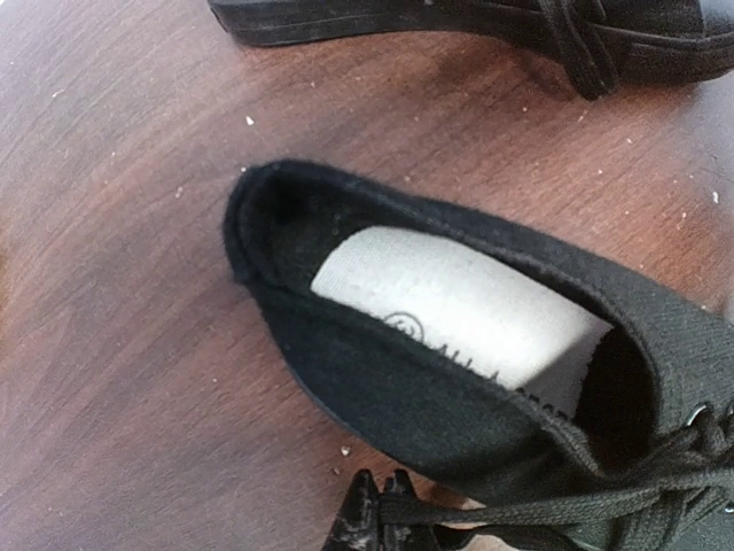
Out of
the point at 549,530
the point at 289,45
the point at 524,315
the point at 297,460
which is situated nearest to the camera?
the point at 549,530

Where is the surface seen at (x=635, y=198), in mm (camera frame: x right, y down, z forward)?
(97, -33, 120)

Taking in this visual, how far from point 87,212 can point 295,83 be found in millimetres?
110

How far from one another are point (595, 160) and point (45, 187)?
25.6 centimetres

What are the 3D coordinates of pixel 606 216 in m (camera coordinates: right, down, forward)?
(0.082, -0.025, 0.120)

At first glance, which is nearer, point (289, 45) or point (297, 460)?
point (297, 460)

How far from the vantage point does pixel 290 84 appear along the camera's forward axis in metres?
0.138

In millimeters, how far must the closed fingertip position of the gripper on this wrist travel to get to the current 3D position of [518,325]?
57

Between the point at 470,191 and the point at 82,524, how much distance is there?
8.83 inches

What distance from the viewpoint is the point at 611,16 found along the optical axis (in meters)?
0.096

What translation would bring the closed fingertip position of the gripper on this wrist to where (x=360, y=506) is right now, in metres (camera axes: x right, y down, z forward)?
(-0.004, -0.006, -0.020)

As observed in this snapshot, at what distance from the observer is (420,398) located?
8.0 centimetres

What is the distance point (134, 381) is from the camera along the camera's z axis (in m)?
0.128

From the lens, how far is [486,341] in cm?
9.8

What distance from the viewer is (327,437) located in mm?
119

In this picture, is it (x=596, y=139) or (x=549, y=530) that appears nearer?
(x=549, y=530)

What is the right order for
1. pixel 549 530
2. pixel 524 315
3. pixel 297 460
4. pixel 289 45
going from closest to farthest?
pixel 549 530 → pixel 524 315 → pixel 297 460 → pixel 289 45

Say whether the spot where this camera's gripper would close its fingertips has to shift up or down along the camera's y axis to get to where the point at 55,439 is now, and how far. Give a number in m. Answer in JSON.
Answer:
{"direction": "down", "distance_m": 0.018}

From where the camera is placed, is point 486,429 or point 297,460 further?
point 297,460

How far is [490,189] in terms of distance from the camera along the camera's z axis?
125 millimetres

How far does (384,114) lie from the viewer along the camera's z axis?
0.132 meters

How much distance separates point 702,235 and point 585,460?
0.116 meters

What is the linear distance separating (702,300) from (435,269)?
0.111 meters

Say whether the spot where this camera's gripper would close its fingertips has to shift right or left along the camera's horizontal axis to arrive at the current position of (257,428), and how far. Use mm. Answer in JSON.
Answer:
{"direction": "left", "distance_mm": 42}

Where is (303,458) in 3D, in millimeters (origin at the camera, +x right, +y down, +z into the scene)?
(-24, 57, 119)

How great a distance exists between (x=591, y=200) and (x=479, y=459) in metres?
0.098

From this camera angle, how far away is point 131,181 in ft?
0.457
